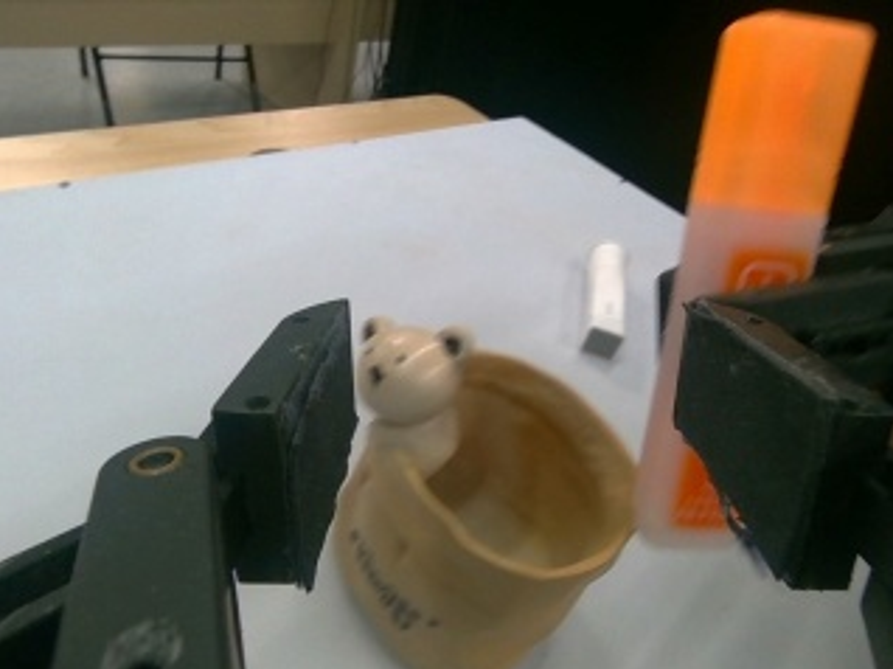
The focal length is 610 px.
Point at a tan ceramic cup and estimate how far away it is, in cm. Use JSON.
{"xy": [473, 546], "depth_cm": 14.4}
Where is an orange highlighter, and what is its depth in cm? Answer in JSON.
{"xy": [790, 63], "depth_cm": 11.6}
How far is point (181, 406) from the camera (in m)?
0.247
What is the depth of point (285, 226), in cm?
36.0
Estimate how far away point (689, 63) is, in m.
1.029
